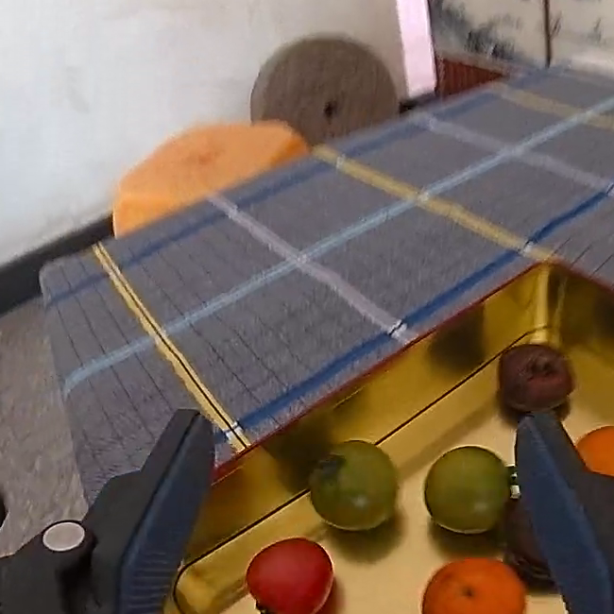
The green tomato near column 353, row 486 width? 0.036 m
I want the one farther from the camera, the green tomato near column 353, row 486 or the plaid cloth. the plaid cloth
